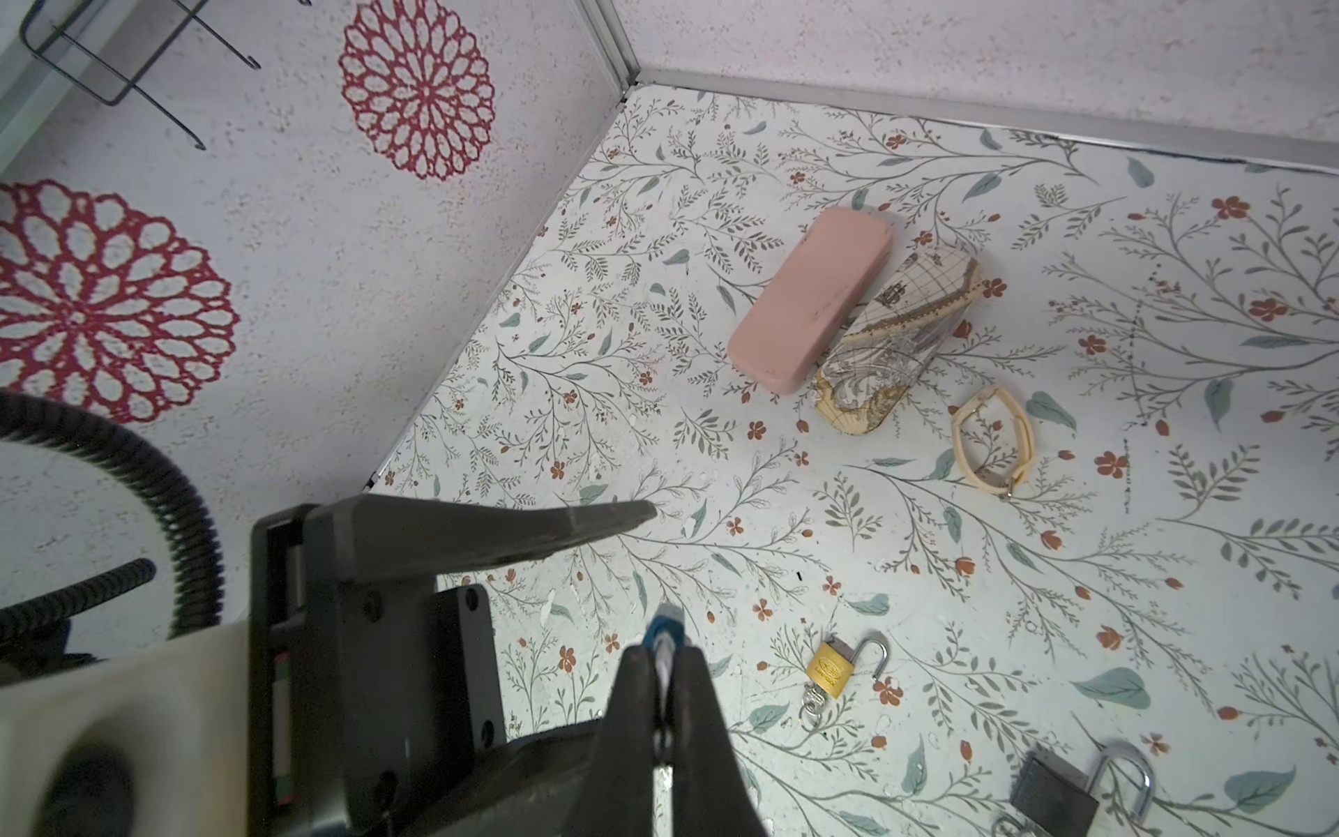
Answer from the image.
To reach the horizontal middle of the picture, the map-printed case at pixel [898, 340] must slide left.
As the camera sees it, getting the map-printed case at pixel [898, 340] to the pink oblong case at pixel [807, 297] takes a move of 5.4 cm to the left, 4.1 cm up and 4.7 cm forward.
